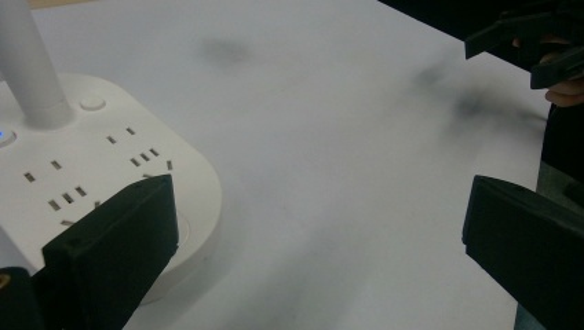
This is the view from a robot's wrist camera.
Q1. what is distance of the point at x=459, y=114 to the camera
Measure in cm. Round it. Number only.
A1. 36

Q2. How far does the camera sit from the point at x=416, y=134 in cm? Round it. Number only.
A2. 31

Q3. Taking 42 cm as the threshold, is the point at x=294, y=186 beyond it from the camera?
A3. no

